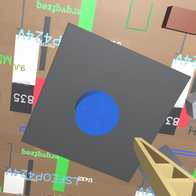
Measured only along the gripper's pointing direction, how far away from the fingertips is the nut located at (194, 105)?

17.0 cm

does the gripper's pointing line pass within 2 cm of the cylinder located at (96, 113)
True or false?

false

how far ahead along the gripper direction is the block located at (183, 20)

17.7 cm

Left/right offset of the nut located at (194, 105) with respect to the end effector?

17.7 cm right

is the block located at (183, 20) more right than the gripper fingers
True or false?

true

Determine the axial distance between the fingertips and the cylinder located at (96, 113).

13.9 cm

